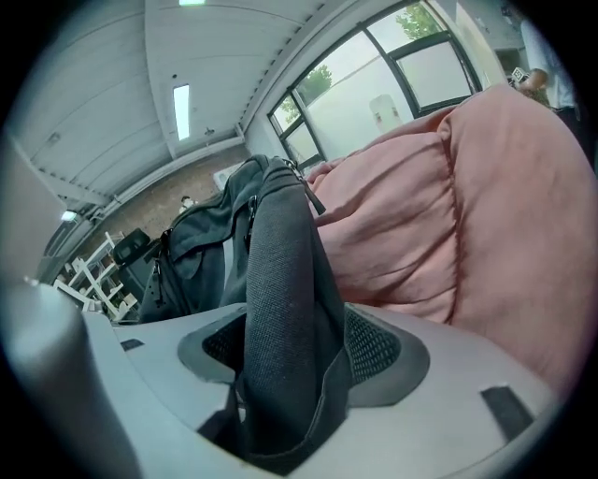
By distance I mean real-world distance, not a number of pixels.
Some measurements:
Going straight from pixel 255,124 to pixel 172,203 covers 2.70m.
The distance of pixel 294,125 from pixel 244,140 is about 1.67m.
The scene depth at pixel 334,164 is 0.22m.
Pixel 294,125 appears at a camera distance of 2.45m.
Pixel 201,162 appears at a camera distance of 2.88m.
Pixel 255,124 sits 2.77m from the camera.
